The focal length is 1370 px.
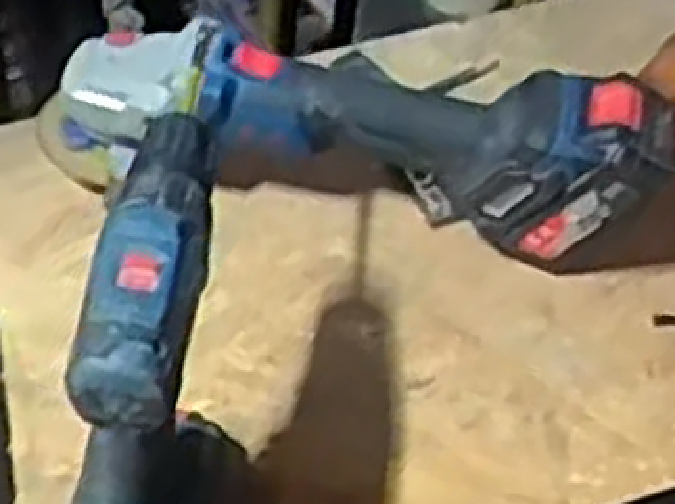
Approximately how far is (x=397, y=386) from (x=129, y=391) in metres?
0.282

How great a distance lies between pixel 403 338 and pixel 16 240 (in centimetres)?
24.4

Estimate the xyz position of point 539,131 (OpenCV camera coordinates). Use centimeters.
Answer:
(11.3, -6.8, 78.1)

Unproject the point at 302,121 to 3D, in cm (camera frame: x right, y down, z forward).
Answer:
(-2.1, -7.7, 81.0)

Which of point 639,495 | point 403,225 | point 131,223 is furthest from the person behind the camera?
point 403,225

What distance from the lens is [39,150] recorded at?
859 millimetres

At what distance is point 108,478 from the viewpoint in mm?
663

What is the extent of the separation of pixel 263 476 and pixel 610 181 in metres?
0.256

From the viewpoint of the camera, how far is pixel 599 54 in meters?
1.042

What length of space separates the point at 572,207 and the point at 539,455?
143 millimetres

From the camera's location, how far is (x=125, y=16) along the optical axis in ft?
3.598

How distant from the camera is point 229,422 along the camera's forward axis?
0.779 m

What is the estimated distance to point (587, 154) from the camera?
0.781 metres

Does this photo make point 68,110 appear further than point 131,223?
Yes

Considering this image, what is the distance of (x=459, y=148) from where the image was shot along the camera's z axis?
80.9 cm

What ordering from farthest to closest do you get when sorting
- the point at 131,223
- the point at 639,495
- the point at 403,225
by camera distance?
the point at 403,225
the point at 639,495
the point at 131,223

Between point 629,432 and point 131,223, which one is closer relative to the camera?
point 131,223

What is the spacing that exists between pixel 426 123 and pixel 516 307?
0.418 feet

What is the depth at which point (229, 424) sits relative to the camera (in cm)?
77.9

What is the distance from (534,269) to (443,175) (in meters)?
0.085

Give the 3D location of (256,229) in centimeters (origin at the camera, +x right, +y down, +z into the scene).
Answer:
(-5.2, -1.5, 86.9)

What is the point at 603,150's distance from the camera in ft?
2.554
